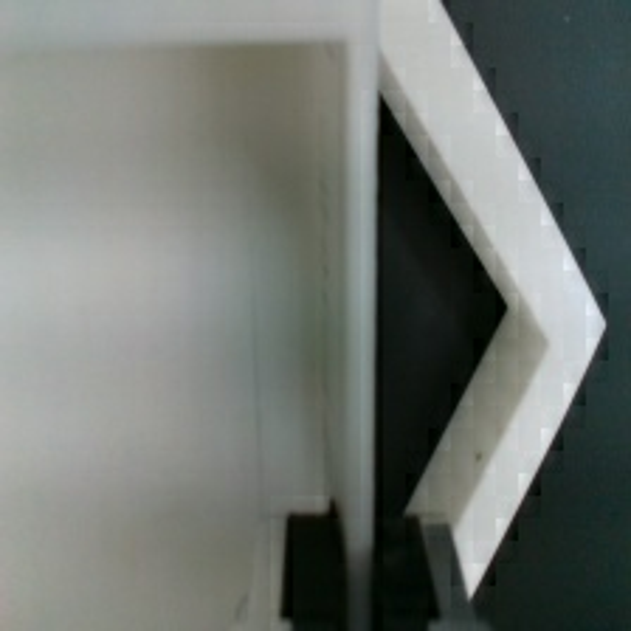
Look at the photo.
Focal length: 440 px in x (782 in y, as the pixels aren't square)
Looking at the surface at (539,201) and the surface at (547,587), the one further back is the surface at (547,587).
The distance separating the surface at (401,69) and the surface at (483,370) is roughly 10 centimetres.
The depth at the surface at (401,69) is 15 centimetres.
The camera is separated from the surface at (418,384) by 21 centimetres.
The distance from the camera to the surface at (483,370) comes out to 21 centimetres.
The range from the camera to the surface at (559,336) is 18 centimetres.
